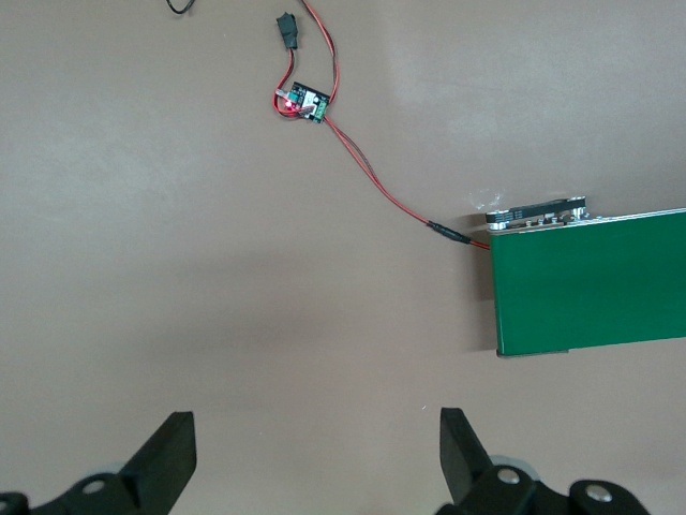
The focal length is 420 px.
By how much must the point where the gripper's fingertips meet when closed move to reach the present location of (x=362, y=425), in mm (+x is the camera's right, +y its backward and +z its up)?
(35, -449, -179)

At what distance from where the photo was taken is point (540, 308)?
19.14 inches

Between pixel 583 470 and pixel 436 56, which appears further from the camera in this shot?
pixel 583 470

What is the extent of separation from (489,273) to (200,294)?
0.399 meters

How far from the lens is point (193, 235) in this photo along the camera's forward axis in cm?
57.1

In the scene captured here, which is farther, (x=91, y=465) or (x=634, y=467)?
(x=91, y=465)

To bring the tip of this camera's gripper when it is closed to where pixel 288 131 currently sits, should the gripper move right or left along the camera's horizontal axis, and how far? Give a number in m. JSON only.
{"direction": "left", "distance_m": 0.063}

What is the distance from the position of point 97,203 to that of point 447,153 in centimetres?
47.9

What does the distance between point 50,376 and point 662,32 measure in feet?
3.103

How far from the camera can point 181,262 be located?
58.1 centimetres

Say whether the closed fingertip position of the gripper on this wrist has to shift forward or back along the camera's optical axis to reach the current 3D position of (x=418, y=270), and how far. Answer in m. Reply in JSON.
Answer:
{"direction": "forward", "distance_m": 0.394}

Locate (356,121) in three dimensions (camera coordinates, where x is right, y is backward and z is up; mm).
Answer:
(13, -524, 177)

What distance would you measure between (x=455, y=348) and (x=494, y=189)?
0.726 feet

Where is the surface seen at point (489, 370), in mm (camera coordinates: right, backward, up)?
(201, -581, -152)

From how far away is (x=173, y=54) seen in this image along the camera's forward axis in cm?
52.2

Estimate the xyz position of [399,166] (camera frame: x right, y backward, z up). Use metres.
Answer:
(0.068, -0.532, 0.122)

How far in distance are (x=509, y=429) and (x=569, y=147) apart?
39.7 centimetres

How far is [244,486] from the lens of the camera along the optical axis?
651mm

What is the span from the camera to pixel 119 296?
23.56 inches

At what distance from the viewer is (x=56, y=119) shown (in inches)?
21.66

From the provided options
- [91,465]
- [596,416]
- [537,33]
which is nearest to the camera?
[537,33]

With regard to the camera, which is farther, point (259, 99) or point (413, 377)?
point (413, 377)

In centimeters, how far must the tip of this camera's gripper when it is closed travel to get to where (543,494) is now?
8.5

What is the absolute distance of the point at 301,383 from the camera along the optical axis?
0.606m

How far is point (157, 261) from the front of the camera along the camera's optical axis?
1.913 ft

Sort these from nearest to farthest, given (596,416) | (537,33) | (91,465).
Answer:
(537,33)
(596,416)
(91,465)

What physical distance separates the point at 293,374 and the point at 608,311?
41.5cm
